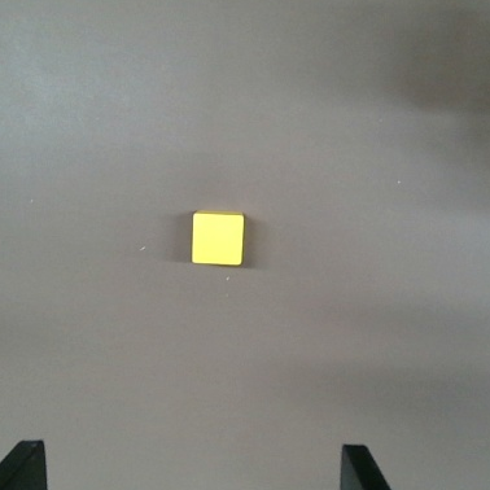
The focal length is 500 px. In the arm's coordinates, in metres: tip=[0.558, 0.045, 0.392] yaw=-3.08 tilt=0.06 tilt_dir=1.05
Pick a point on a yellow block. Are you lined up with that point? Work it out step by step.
Yellow block: pixel (218, 230)
Spot straight below the gripper: (229, 269)
Gap right in the image ≈ -0.009 m
Gap up in the image ≈ 0.049 m
Image right, in the arm's axes = (cos(yaw), sin(yaw)) = (cos(-3.08), sin(-3.08)) = (-0.998, -0.062)
Image up, in the arm's axes = (-sin(yaw), cos(yaw)) = (0.062, -0.998)
Move = gap right × image right + gap up × image up = -0.009 × (-0.998, -0.062) + 0.049 × (0.062, -0.998) = (0.012, -0.048) m
Goal = tip + move = (0.558, 0.045) + (0.012, -0.048) = (0.570, -0.003) m
Distance to move = √(0.012² + (-0.048)²) = 0.049 m
Lined up (within 0.02 m)? 0.049 ≥ 0.02, so no
